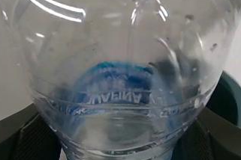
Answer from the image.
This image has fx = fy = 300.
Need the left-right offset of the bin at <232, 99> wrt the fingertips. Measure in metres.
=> right: 0.137 metres
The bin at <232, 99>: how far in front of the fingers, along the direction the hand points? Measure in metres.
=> 0.125 metres
